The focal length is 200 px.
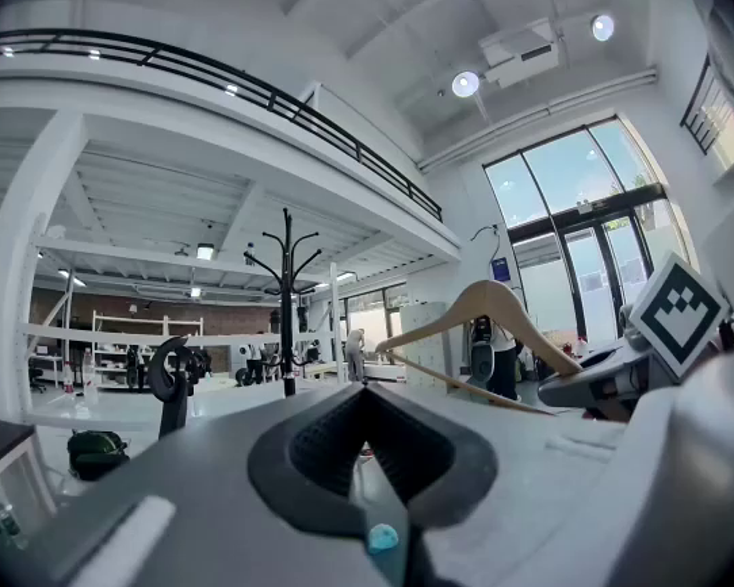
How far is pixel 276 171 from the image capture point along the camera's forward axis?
1.234 meters

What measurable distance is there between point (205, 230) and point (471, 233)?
4400mm

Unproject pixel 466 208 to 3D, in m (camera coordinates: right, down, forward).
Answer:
(2.001, -1.668, 3.657)

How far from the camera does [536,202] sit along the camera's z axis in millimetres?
2983

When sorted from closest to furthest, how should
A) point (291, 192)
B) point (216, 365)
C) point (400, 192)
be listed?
point (291, 192)
point (400, 192)
point (216, 365)

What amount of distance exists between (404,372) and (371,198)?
3.778m

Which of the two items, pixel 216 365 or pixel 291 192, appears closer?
pixel 291 192

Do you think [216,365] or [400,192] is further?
[216,365]

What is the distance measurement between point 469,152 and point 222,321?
649.2 cm

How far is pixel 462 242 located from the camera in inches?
146.63

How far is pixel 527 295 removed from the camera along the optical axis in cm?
322.0

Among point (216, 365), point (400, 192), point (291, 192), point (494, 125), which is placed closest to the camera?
point (291, 192)

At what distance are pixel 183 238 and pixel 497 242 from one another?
5.069m

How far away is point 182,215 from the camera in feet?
5.747

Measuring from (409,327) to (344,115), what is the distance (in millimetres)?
4024

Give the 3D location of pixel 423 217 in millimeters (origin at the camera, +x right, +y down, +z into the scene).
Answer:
(768, -1032, 2607)

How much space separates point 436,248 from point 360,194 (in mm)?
1728

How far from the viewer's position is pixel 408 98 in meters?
2.948

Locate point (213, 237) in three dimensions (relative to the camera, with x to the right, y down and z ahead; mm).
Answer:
(-2102, -744, 2323)

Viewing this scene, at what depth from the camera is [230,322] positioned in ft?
13.979

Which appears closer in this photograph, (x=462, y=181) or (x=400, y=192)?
(x=400, y=192)

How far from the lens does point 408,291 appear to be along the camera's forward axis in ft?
14.711

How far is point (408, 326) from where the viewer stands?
4.151 metres
